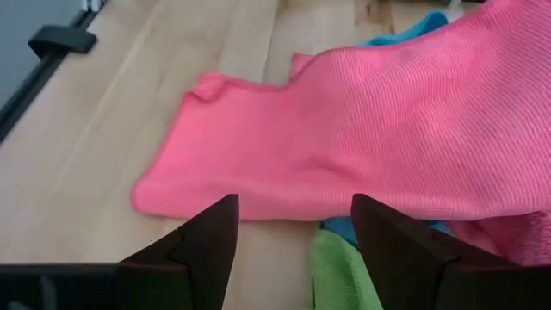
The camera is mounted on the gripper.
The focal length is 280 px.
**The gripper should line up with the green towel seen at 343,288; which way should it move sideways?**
Right

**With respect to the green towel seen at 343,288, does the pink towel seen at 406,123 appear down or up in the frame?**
Up

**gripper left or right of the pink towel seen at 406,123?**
Left

